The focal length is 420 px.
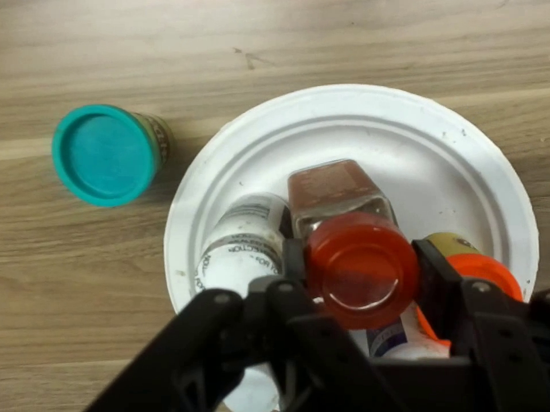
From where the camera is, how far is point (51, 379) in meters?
0.32

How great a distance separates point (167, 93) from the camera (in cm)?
25.1

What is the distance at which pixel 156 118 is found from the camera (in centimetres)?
24.6

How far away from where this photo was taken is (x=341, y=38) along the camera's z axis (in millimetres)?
233

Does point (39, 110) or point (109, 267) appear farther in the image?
point (109, 267)

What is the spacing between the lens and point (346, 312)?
0.15 metres

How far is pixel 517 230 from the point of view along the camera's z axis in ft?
0.77

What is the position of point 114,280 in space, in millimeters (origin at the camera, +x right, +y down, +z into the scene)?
(-109, 51, 289)

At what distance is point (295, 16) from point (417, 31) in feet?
0.22

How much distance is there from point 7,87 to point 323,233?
0.23 meters

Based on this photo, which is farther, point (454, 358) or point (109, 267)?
point (109, 267)

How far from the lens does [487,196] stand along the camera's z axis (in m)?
0.24

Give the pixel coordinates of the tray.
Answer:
(458,155)

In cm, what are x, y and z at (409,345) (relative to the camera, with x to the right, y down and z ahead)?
(6.7, 7.0, 20.9)

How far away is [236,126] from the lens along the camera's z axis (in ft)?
0.76

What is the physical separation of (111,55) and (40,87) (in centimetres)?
5.0

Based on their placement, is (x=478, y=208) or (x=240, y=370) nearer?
(x=240, y=370)
